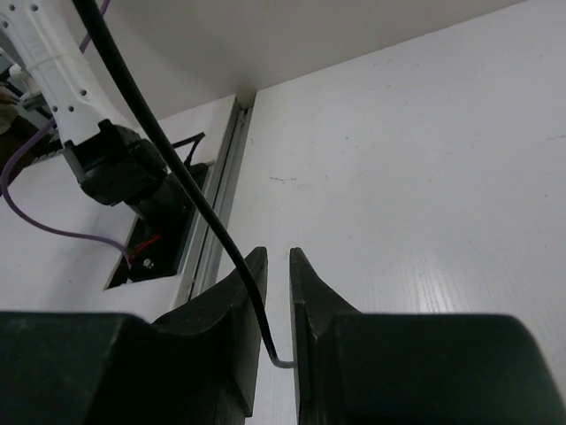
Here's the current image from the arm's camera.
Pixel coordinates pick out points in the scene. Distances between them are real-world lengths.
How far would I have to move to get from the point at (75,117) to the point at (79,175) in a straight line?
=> roughly 6.3 centimetres
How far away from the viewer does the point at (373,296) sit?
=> Approximately 30.8 centimetres.
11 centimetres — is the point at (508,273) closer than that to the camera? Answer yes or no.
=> No.
